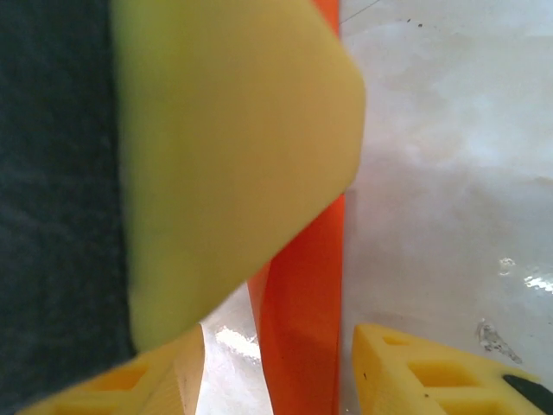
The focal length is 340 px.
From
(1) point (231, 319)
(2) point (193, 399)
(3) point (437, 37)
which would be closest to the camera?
(2) point (193, 399)

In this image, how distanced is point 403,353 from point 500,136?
68 mm

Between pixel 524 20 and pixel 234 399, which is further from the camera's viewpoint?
pixel 234 399

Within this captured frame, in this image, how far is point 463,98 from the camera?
10.1cm

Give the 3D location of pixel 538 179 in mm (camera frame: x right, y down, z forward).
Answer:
(71, -9, 92)

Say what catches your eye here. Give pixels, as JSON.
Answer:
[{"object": "paper", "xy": [302, 276]}]

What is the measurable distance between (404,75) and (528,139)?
40 millimetres

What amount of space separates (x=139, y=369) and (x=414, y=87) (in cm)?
10.8

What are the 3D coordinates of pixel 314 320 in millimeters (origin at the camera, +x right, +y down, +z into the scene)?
(12, 36, 112)

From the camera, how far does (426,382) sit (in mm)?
72

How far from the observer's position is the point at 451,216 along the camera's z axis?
0.326ft

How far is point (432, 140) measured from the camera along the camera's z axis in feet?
0.339

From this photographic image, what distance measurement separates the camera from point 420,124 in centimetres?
10.5

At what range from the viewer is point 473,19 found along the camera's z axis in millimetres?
101

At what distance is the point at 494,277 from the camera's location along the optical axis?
0.308 feet

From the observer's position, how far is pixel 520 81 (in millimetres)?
95

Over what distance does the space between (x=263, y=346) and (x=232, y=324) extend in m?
0.015

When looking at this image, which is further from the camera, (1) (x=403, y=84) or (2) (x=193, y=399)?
(1) (x=403, y=84)
